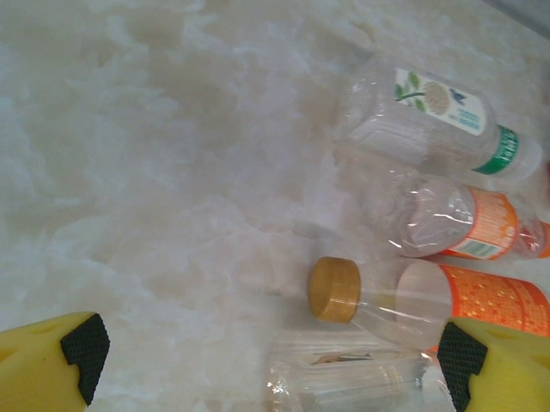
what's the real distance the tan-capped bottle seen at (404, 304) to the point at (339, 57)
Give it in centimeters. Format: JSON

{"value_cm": 20.3}

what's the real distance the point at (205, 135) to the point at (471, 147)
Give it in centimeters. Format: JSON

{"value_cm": 18.8}

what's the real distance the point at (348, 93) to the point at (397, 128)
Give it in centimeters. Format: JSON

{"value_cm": 6.1}

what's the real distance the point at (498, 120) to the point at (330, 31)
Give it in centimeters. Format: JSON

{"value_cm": 19.0}

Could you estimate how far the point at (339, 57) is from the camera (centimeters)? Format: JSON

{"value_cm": 28.3}

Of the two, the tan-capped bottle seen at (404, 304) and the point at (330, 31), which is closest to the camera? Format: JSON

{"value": "tan-capped bottle seen at (404, 304)"}

